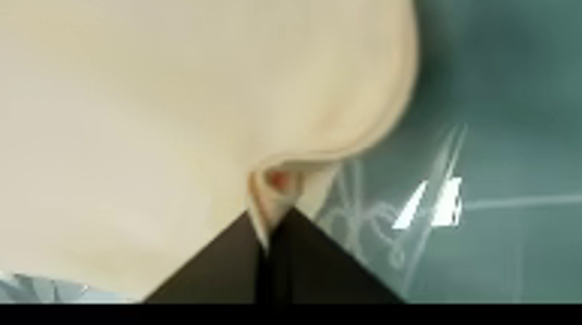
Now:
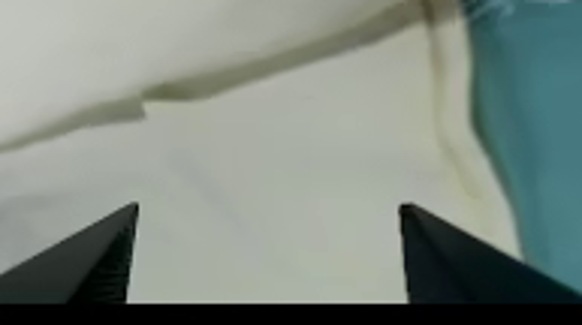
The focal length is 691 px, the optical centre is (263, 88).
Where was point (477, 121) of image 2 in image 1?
moved
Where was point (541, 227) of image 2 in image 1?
moved
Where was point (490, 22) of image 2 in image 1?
moved
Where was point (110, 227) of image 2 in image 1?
on the gripper
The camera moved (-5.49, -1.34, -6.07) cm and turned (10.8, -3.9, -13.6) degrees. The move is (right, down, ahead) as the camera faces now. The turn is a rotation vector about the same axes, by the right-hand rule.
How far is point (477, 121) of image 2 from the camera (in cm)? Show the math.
Match in image 1: it moved, so can't triangulate
Estimated depth ~ 23.0 cm
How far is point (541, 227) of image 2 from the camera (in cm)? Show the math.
Match in image 1: it moved, so can't triangulate
Estimated depth ~ 22.4 cm
